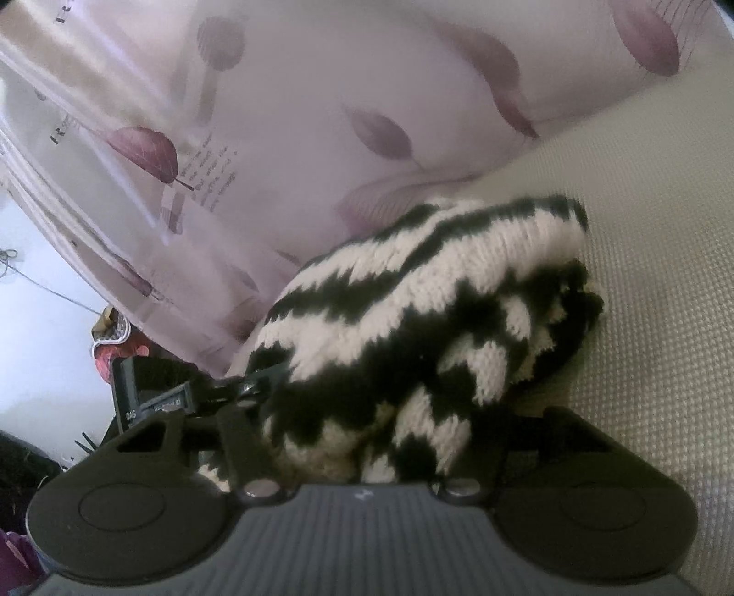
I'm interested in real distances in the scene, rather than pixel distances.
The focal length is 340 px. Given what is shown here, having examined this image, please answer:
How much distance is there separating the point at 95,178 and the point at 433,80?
77.7 cm

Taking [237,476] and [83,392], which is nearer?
[237,476]

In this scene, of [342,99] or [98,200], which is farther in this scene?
[98,200]

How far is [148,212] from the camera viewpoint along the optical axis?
64.5 cm

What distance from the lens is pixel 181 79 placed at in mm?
331

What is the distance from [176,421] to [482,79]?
322mm

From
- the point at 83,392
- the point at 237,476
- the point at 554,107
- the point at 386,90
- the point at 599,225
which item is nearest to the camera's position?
the point at 237,476

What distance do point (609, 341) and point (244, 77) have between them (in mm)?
424

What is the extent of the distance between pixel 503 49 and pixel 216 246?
63.6cm

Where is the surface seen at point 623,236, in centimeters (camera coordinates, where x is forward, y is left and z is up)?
(13.9, -13.8, 3.4)

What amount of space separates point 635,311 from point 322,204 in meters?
0.408

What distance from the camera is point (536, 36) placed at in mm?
180

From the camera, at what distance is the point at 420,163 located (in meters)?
0.356

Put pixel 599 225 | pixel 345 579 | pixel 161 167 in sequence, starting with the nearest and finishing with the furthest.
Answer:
pixel 345 579 → pixel 599 225 → pixel 161 167

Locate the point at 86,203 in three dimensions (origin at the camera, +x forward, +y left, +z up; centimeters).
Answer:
(61.5, 69.0, 24.3)

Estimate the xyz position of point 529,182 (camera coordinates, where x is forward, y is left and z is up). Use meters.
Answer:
(0.239, -0.134, 0.095)

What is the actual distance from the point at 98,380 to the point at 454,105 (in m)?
1.829

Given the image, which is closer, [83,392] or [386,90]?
[386,90]

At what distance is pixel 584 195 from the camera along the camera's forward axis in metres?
0.182

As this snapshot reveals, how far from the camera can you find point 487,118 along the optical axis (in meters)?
0.278

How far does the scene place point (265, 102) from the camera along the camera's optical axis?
1.127 ft

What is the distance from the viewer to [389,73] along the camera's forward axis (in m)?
0.275

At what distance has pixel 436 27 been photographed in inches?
8.32
